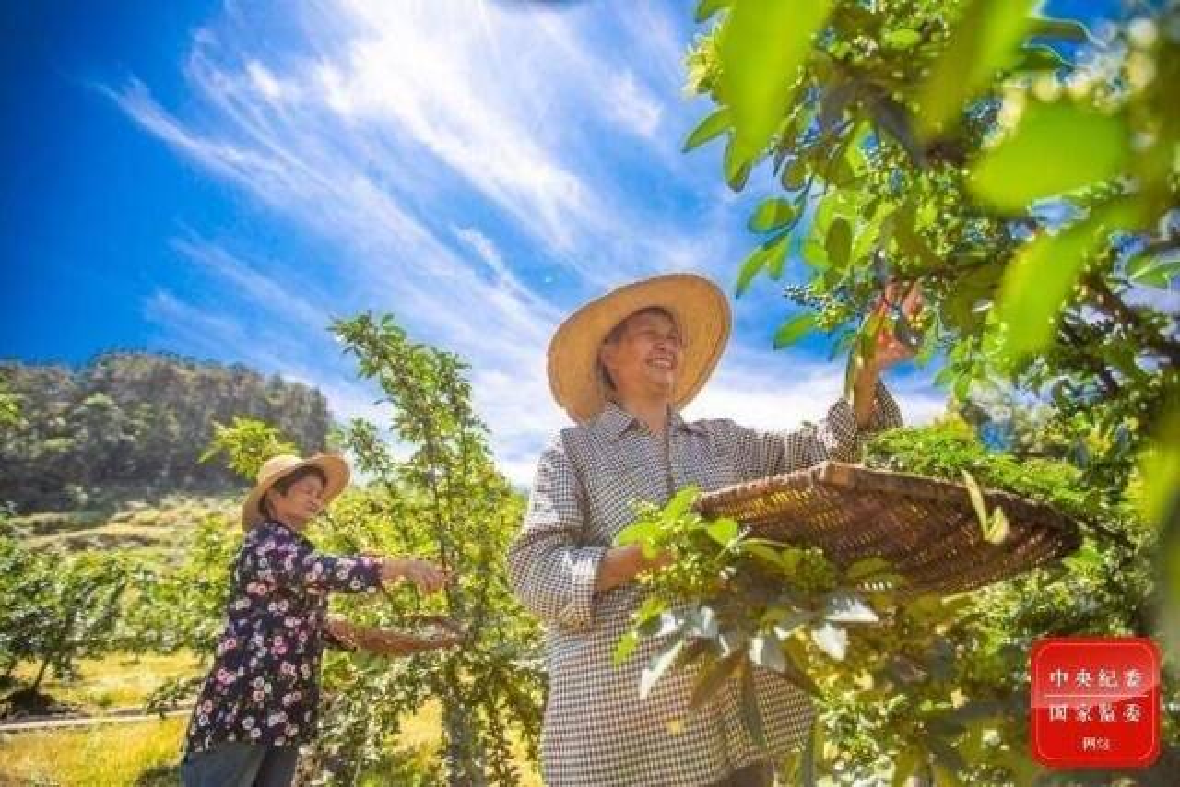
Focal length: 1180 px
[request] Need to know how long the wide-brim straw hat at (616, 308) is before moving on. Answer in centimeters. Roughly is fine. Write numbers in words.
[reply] Forty-four centimetres
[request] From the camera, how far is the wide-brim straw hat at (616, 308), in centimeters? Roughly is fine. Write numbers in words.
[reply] Two hundred sixty-six centimetres
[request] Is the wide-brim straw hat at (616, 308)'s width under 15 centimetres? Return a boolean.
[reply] False
